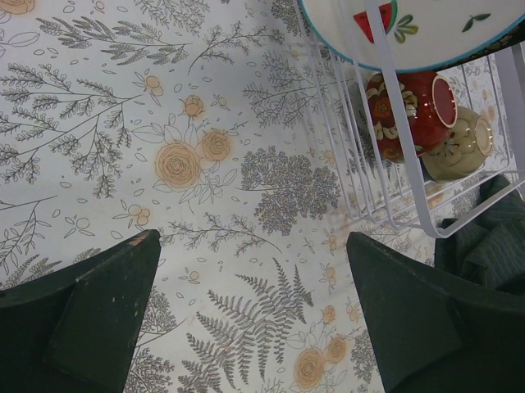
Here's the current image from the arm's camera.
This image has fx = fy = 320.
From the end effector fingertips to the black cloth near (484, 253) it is 416 millimetres.
